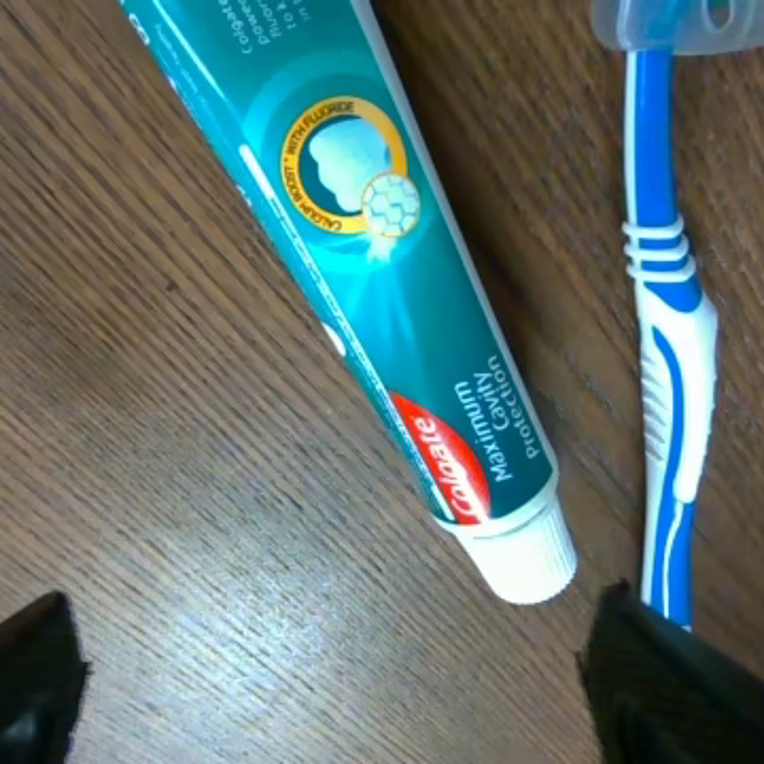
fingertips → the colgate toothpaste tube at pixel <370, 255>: 0.051 metres
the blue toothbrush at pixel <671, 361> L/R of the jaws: right
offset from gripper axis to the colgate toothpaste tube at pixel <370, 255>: right 0.005 metres, then up 0.049 metres
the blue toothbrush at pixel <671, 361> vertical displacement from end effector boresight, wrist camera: up 0.028 metres
